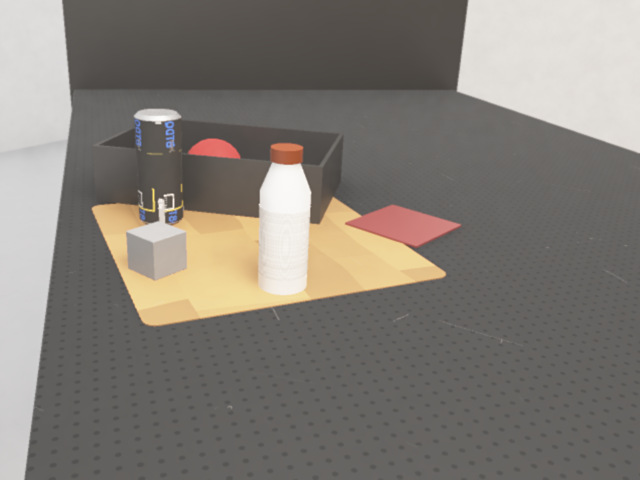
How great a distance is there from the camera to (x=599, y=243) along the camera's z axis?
32.48 inches

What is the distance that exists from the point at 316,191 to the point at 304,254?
193 mm

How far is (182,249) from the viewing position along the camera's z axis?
67.6 centimetres

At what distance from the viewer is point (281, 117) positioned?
4.803 feet

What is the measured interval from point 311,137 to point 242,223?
23.4 cm

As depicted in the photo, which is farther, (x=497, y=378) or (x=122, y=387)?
(x=497, y=378)

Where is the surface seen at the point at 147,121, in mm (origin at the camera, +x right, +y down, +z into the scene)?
(-196, -134, 748)

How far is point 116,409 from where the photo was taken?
1.527ft

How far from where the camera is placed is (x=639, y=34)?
330.2 centimetres

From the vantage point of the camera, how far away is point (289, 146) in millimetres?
617

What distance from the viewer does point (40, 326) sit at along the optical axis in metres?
2.127

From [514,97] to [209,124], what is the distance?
304.4cm

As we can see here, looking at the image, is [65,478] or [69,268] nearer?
[65,478]

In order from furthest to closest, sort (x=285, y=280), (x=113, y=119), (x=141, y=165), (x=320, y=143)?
(x=113, y=119), (x=320, y=143), (x=141, y=165), (x=285, y=280)

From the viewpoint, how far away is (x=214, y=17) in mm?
1700

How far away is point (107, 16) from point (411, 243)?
118.8 cm

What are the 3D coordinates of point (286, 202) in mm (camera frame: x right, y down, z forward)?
(-31, -35, 609)
